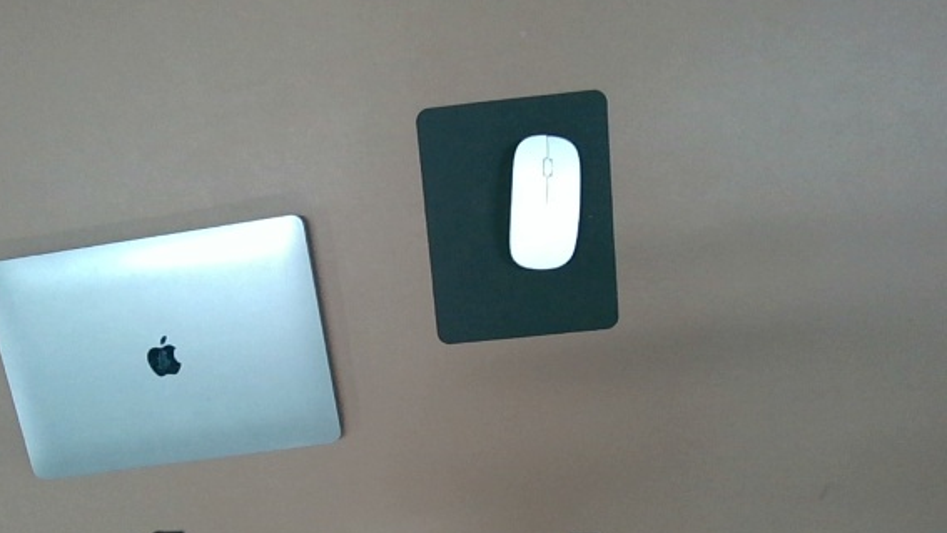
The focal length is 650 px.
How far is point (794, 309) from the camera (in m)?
0.58
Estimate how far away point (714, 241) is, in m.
0.57
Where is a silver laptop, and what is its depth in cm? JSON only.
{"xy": [169, 348], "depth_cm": 59.4}
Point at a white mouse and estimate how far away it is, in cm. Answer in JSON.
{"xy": [543, 206], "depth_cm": 54.4}
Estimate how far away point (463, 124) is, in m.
0.56
